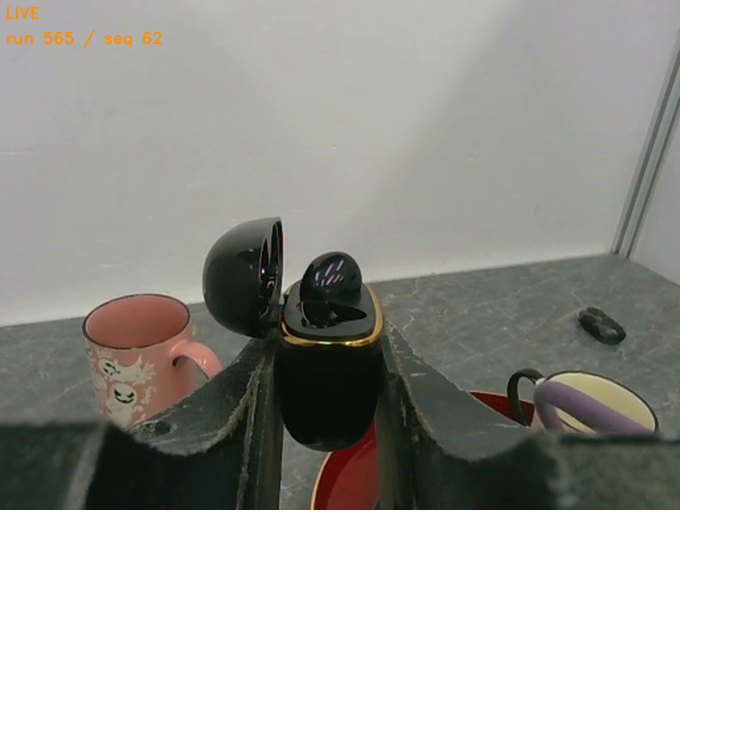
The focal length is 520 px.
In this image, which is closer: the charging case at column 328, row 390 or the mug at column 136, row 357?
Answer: charging case
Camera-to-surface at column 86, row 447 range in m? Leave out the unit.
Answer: 0.034
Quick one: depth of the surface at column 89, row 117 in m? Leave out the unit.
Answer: 0.591
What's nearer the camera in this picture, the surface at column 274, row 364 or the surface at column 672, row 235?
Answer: surface at column 274, row 364
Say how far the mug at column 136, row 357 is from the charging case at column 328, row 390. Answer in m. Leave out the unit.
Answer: 0.338
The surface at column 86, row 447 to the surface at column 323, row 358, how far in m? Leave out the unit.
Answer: 0.074
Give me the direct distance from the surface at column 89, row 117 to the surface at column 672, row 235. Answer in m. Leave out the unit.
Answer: 0.918
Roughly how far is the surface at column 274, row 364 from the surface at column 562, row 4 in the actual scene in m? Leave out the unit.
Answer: 0.804
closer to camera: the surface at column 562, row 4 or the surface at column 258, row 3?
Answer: surface at column 258, row 3
